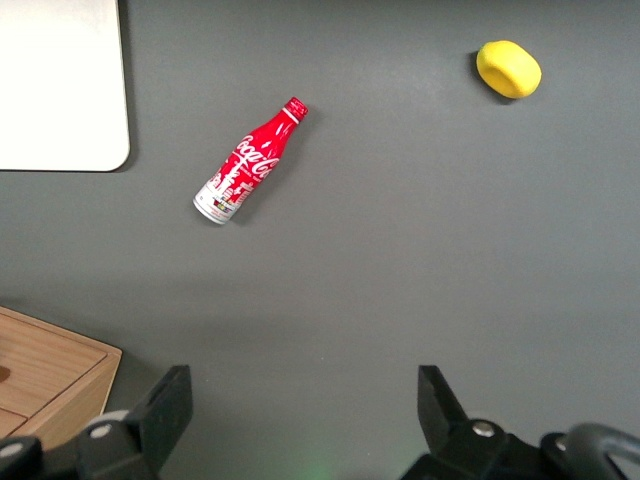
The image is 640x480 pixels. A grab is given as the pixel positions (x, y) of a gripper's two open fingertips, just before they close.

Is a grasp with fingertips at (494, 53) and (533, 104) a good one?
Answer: No

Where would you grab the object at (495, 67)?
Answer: [[497, 105], [512, 36]]

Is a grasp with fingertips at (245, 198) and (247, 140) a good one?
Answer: No

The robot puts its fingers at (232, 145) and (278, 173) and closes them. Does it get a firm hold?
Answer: Yes

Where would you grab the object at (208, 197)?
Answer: [[234, 140], [276, 177]]

